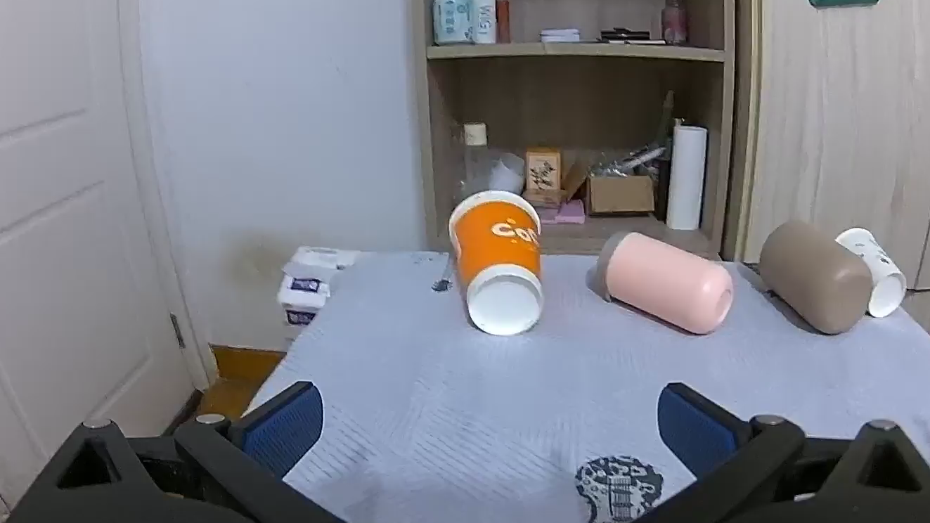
| the pink cup at 682,289 measured width (centimeters) | 6.0 |
| the orange paper cup at 495,228 physical width (centimeters) | 6.9 |
| depth to the white cup at 890,285 (centimeters) | 39.6 |
